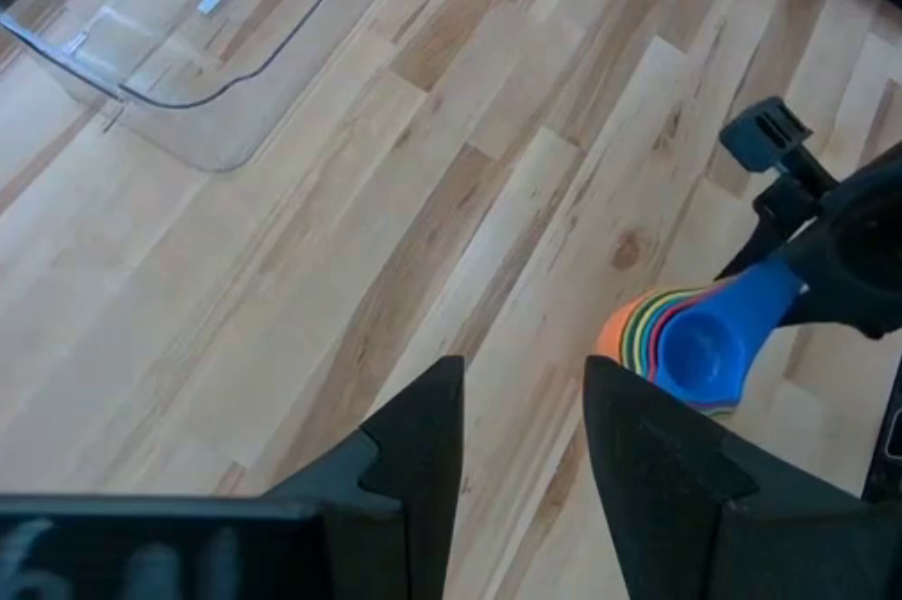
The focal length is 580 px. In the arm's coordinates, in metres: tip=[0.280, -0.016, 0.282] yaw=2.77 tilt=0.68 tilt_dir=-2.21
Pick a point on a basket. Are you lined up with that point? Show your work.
Basket: pixel (172, 47)
Where the gripper would land if lowered straight down: (404, 442)
Offset right in the image ≈ -0.180 m
Offset up in the image ≈ 0.278 m
Image right, in the arm's axes = (cos(yaw), sin(yaw)) = (cos(2.77), sin(2.77)) = (-0.932, 0.363)
Image up, in the arm's axes = (-sin(yaw), cos(yaw)) = (-0.363, -0.932)
Move = offset right × image right + offset up × image up = -0.180 × (-0.932, 0.363) + 0.278 × (-0.363, -0.932) = (0.067, -0.324) m
Target = tip + move = (0.280, -0.016) + (0.067, -0.324) = (0.347, -0.340) m
Length of the move = √(0.067² + (-0.324)²) = 0.331 m
Lined up (within 0.02 m)? 0.331 ≥ 0.02, so no
